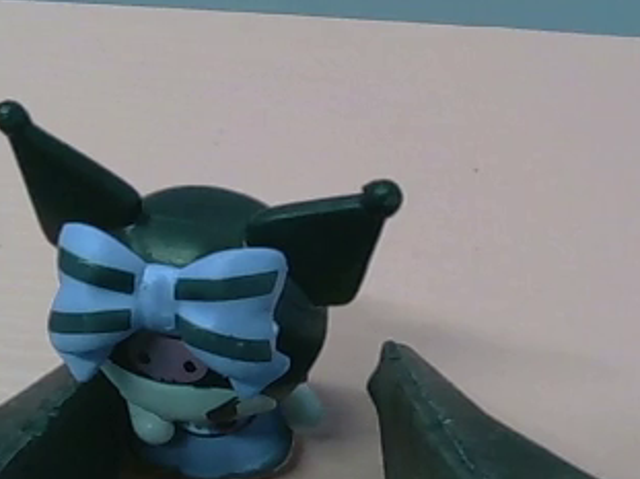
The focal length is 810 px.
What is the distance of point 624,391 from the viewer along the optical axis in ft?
0.505

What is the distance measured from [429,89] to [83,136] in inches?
3.43

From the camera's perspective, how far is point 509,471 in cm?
8.7

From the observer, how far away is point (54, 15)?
0.224 meters

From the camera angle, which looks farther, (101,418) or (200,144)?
(200,144)

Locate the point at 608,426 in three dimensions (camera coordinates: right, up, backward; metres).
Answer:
(0.052, -0.034, -0.149)

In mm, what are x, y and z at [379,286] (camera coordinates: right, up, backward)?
(12, -10, -167)

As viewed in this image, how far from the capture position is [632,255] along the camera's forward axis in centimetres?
17.6

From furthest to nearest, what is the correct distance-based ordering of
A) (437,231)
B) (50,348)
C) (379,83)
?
(379,83), (437,231), (50,348)

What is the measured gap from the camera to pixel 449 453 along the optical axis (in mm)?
92

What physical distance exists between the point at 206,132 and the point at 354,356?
0.071m

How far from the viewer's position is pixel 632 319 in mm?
165

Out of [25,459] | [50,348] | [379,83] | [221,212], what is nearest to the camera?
[25,459]

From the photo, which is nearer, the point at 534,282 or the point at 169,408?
the point at 169,408

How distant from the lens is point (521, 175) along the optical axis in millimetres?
190

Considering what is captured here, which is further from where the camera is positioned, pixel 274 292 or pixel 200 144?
pixel 200 144

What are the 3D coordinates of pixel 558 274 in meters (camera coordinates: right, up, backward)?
(0.050, -0.007, -0.171)

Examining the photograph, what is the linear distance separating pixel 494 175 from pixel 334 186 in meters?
0.037

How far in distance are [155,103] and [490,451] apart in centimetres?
13.7

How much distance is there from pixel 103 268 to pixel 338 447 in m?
0.061

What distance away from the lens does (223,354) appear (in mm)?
103

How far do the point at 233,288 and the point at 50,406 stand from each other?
3.1 cm

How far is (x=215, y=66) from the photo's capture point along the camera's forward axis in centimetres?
21.1
